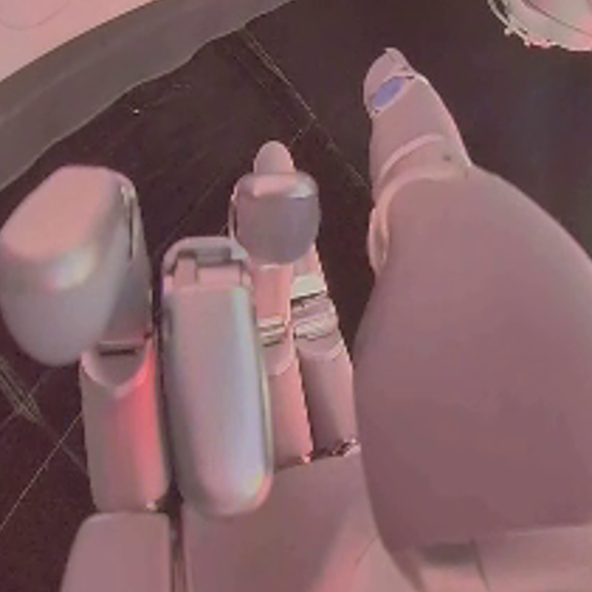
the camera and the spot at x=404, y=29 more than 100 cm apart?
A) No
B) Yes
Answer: A) No
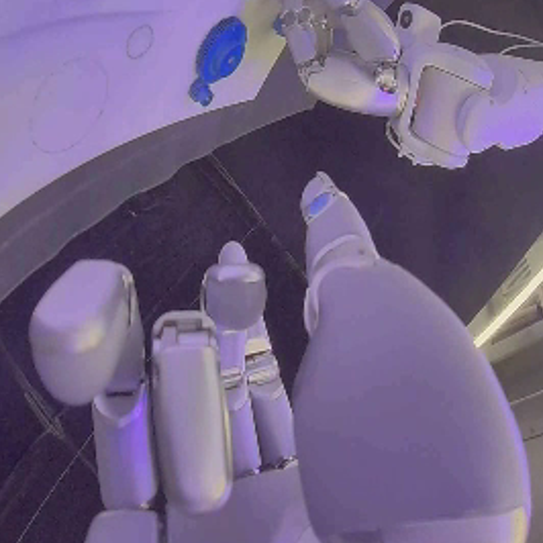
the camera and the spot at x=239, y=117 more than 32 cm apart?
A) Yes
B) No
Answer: A) Yes
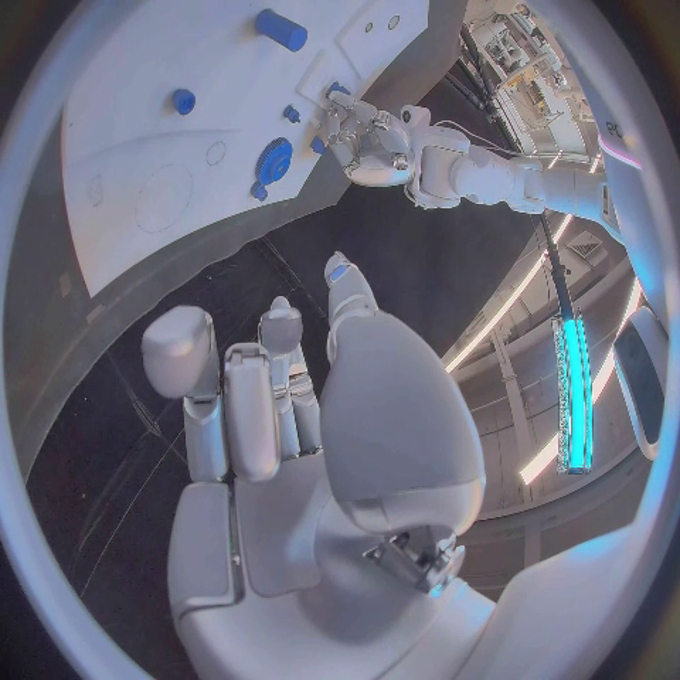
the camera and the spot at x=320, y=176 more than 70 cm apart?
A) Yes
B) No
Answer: B) No
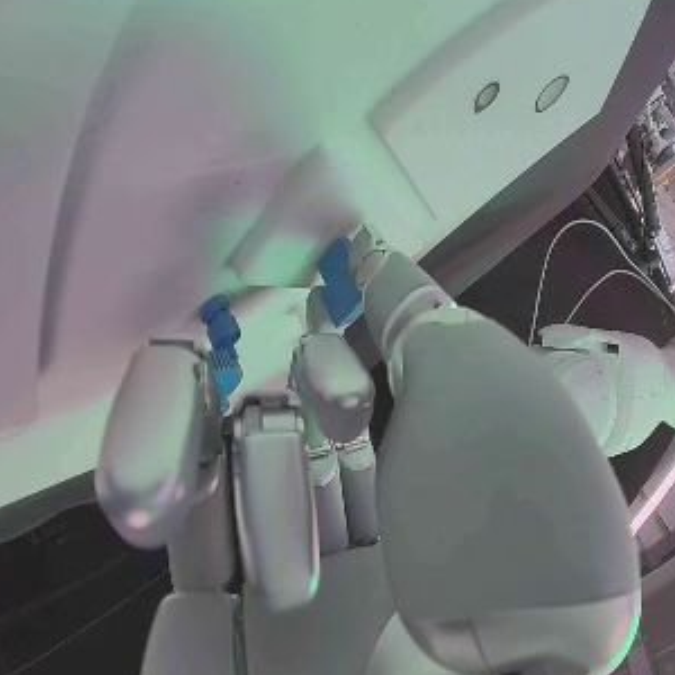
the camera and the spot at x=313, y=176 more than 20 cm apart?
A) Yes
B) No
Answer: B) No
